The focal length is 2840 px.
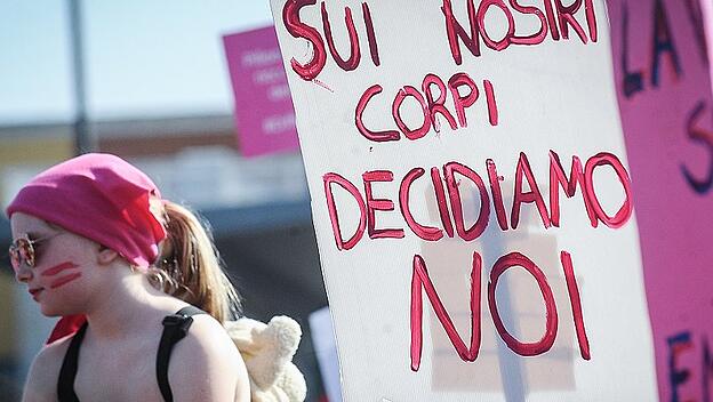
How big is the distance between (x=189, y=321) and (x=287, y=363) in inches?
17.0

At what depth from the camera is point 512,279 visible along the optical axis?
5.13 m

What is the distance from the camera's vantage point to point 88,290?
236 inches

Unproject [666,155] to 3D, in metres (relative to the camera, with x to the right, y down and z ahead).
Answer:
(0.50, -0.07, 4.55)

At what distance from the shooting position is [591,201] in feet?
16.1

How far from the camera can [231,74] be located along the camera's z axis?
1289 centimetres

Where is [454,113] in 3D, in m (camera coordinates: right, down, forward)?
(0.18, -0.16, 5.18)

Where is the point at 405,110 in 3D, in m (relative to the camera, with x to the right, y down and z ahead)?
(0.09, -0.17, 5.28)

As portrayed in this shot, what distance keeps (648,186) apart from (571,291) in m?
0.40

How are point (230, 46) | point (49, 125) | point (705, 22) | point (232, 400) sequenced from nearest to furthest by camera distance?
point (705, 22), point (232, 400), point (230, 46), point (49, 125)

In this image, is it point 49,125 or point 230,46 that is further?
point 49,125

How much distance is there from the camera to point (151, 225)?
20.1 ft

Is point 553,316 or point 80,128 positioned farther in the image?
point 80,128

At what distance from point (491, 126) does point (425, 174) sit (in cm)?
22

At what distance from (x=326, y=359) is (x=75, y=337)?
12.3ft

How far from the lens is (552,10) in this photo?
5000 millimetres

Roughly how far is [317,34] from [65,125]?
4375cm

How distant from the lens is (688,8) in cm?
450

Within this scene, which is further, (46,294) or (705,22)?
(46,294)

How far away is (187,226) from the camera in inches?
250

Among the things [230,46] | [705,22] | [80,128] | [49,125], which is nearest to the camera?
[705,22]

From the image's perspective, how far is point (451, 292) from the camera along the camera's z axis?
5.23 m

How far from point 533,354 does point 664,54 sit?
74cm
